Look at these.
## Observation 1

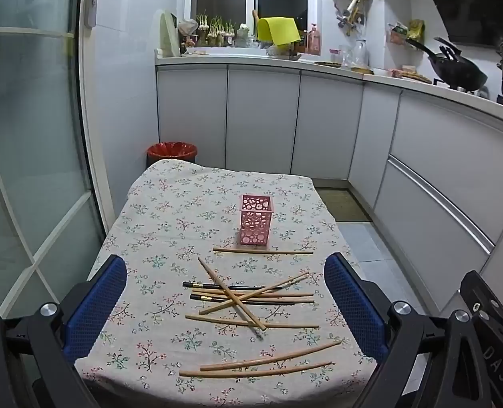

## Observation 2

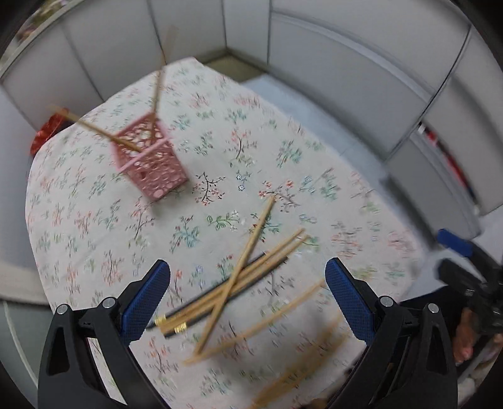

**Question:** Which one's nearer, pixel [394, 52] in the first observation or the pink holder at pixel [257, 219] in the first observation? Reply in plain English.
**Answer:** That would be the pink holder at pixel [257, 219] in the first observation.

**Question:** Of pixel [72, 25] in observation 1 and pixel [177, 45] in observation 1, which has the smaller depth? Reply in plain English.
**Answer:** Pixel [72, 25] in observation 1 sits closer.

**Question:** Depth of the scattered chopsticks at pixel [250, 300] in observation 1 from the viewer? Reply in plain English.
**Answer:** Its depth is about 0.44 m.

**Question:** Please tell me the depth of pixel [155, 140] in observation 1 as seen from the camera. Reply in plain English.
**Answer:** Looks like 1.28 m.

